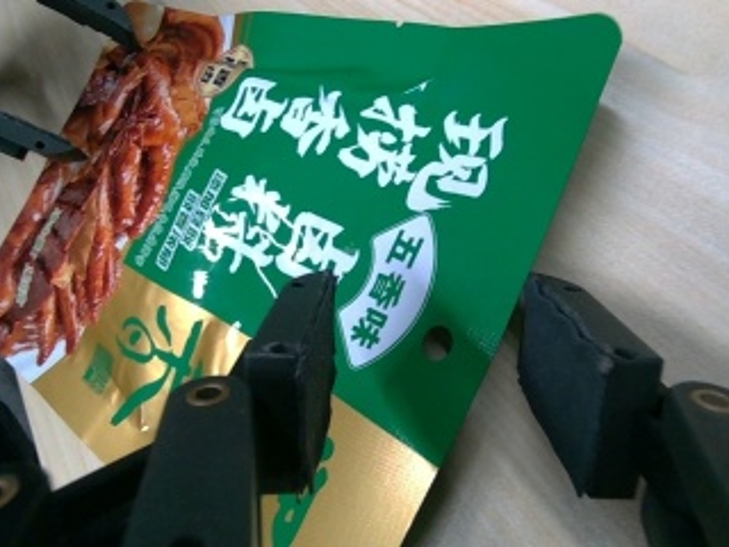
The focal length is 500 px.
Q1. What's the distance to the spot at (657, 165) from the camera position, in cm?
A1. 11.1

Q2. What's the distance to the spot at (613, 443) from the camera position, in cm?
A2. 6.9

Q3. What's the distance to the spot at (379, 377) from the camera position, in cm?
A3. 11.8

